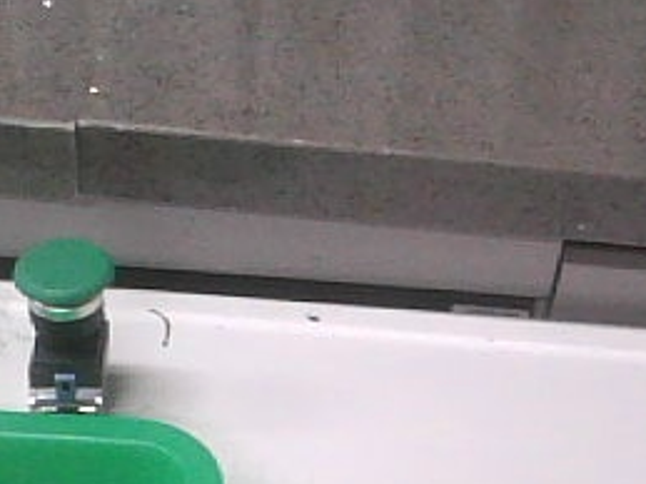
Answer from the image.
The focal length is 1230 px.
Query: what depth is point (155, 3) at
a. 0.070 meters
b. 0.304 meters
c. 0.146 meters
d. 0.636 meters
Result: d
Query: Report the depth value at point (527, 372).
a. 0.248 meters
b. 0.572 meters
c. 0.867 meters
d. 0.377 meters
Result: b
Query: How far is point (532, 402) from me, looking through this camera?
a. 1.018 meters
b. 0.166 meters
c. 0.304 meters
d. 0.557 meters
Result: d
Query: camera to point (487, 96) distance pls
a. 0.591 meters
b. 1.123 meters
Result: a
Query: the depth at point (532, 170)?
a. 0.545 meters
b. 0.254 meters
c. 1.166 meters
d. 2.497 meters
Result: a
